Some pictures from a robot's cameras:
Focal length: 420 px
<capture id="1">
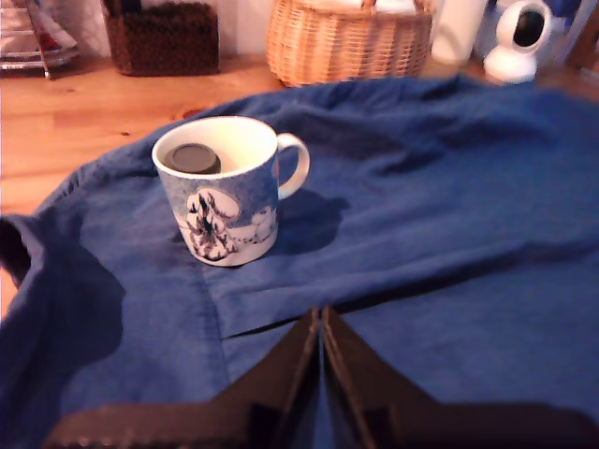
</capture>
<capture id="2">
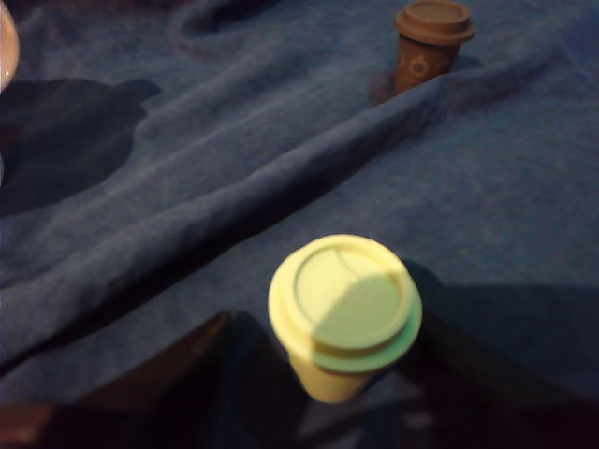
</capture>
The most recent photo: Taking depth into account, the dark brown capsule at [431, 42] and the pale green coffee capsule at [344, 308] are 145 mm apart.
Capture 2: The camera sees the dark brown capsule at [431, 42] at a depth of 187 mm.
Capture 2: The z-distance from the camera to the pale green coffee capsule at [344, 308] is 95 mm.
